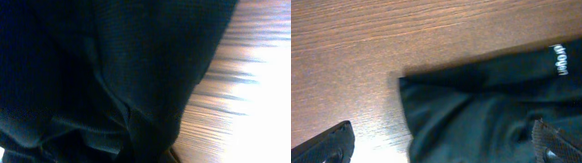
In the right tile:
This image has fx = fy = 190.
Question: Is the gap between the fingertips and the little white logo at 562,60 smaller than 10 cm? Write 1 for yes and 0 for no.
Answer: 0

